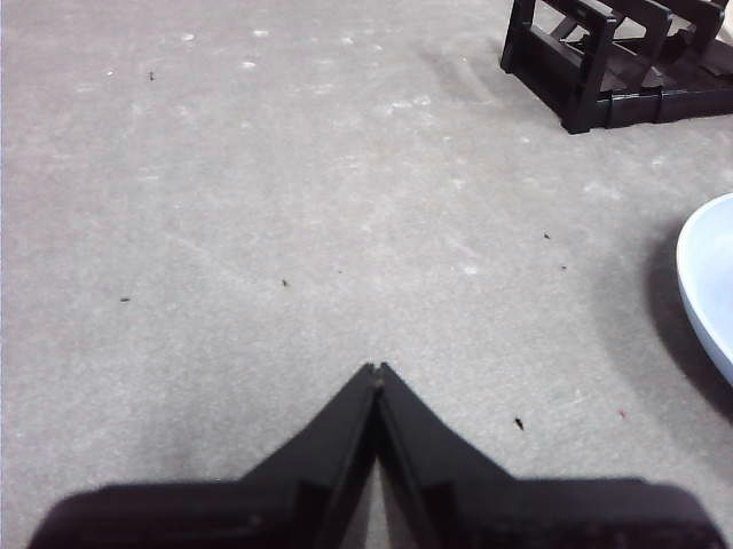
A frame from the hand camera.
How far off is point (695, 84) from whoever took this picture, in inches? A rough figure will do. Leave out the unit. 16
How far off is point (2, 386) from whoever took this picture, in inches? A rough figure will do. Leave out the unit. 8
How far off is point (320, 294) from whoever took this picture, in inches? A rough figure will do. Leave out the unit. 10
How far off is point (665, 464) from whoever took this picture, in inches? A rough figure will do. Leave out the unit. 8
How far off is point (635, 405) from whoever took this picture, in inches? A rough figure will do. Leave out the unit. 8
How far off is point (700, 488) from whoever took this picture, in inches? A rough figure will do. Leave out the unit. 7
